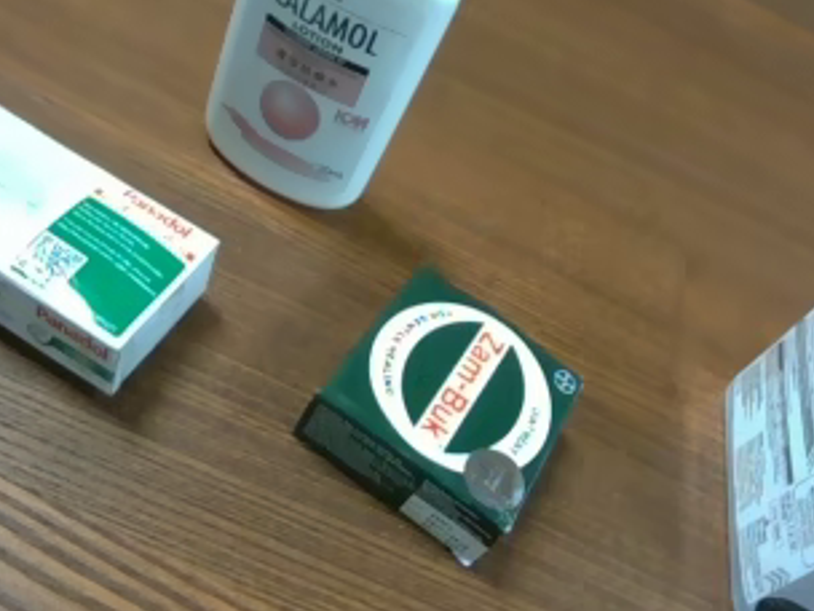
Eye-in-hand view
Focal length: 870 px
Before the grasp: does the green Zam-Buk box fit within a 11 centimeters grip aperture? Return JSON.
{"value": true}
Tell me the distance between the white-and-green carton at column 78, row 263 and the green Zam-Buk box at column 437, row 416. Give it in centimetres. Return JSON.
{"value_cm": 10.4}
please estimate depth for the white-and-green carton at column 78, row 263
Give it in centimetres. Return JSON.
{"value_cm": 22.6}
